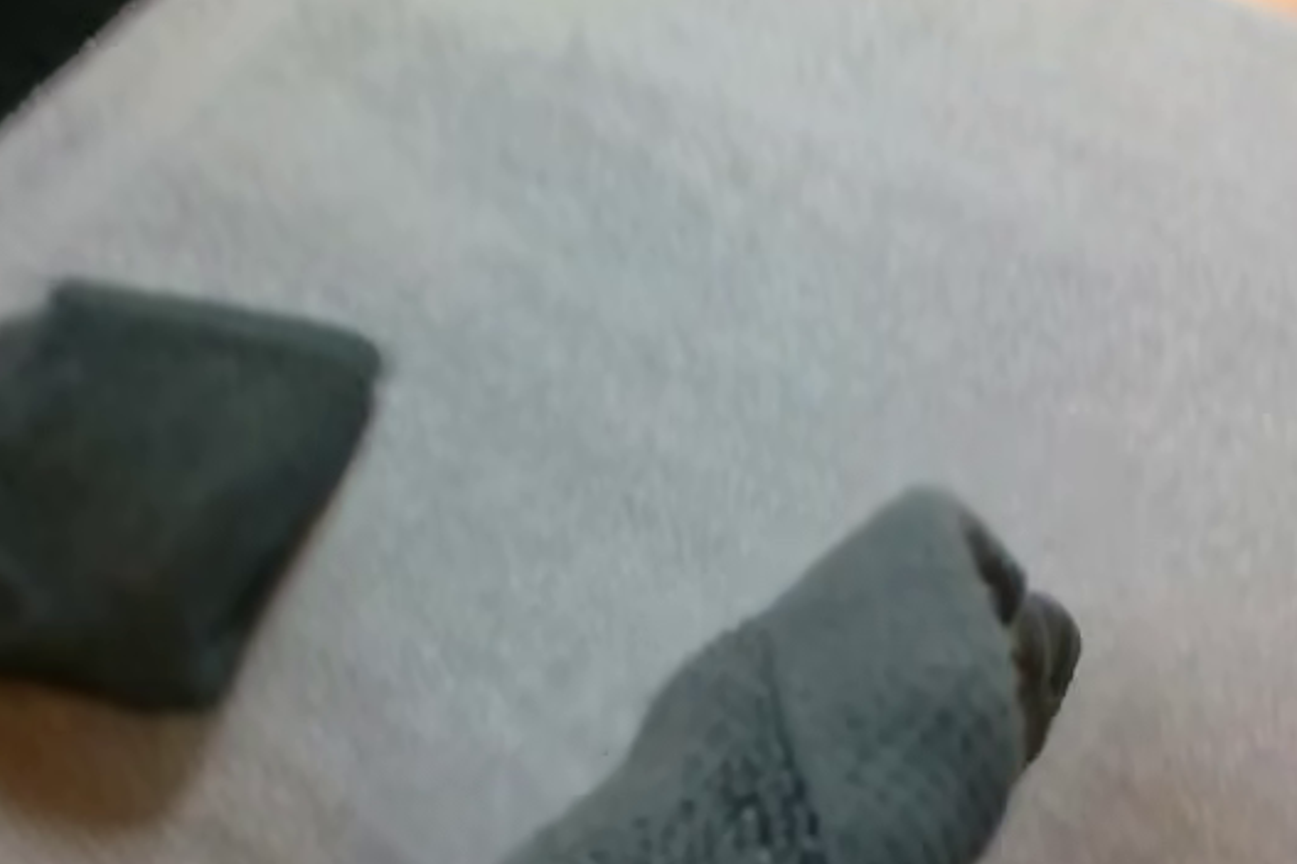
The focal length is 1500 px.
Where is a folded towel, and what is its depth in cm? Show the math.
Location: (134, 523)
Endpoints: (73, 684), (174, 296)
Size in pixels = √((174 - 73)² + (684 - 296)²) = 401 px
True size ≈ 13.8 cm
Depth = focal length × true size / size in pixels = 1500 × 13.8 / 401 = 51.6 cm
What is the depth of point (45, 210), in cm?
55.9
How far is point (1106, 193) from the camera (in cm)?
51.1
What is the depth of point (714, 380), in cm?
50.3
